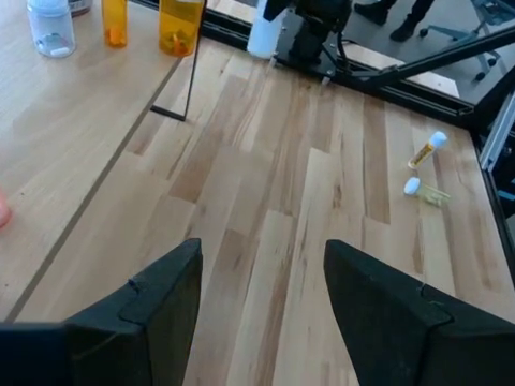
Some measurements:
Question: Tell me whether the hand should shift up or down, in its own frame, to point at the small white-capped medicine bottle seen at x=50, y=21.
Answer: up

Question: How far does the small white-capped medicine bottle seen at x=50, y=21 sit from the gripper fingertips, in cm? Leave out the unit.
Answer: 30.5

